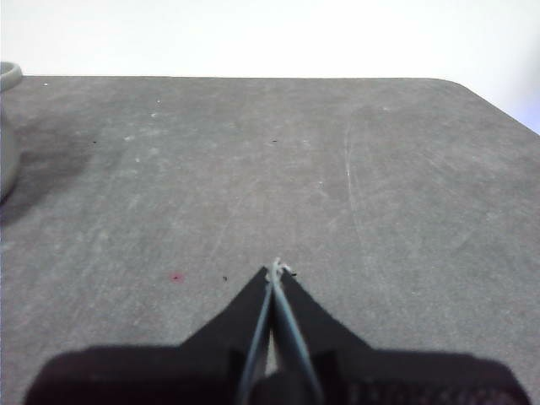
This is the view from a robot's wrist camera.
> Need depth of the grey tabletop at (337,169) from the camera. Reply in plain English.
Roughly 44.0 centimetres.
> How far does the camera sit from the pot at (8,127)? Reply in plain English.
About 35.5 centimetres.
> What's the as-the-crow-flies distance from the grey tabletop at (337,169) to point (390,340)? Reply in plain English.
About 23.0 centimetres.
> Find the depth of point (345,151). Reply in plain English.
Close to 48.0 centimetres.
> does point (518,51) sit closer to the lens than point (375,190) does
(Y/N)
N
